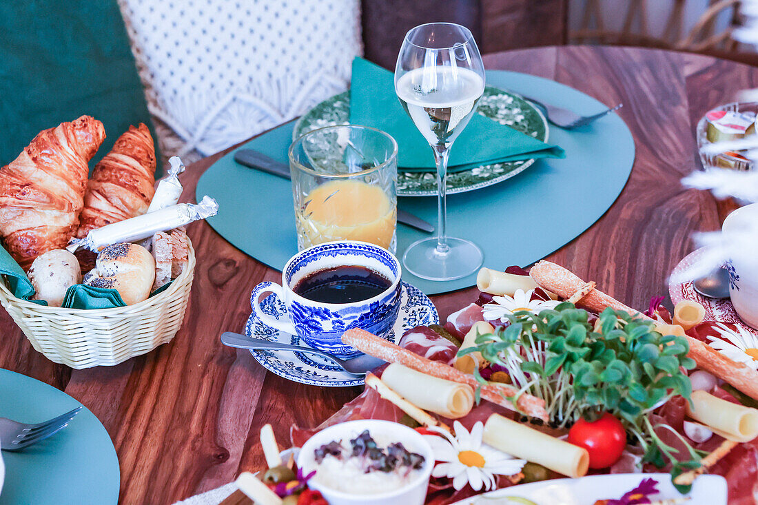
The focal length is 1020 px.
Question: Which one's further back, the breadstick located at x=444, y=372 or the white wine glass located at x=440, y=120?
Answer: The white wine glass.

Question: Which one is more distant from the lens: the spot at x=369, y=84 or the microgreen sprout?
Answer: The spot at x=369, y=84.

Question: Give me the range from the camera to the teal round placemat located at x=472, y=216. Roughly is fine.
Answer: 0.92 m.

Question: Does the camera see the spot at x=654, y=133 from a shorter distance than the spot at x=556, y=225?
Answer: No.

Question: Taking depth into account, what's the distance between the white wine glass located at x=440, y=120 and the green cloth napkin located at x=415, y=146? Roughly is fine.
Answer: 0.16 m.

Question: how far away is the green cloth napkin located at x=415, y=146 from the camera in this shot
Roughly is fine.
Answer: 0.99 m.

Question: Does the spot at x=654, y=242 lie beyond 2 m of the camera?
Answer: No.

